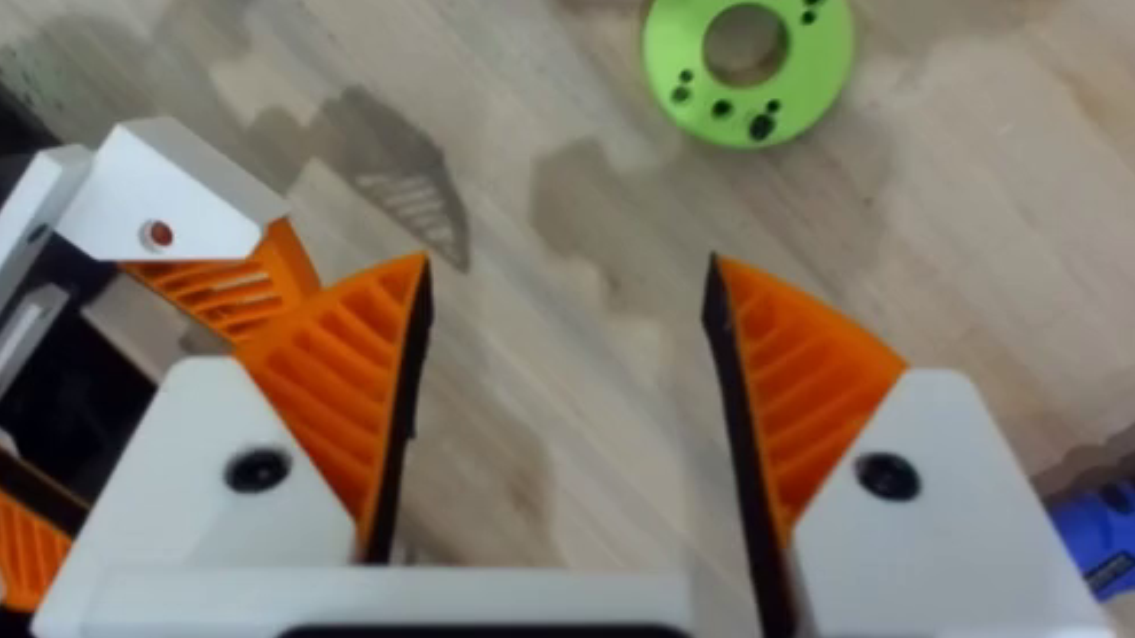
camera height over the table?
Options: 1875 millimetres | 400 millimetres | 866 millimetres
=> 400 millimetres
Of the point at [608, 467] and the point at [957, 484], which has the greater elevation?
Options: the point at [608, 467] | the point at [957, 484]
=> the point at [957, 484]
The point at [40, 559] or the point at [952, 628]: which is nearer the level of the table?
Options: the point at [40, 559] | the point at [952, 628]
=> the point at [40, 559]
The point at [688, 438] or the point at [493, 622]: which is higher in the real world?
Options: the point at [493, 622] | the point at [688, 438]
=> the point at [493, 622]
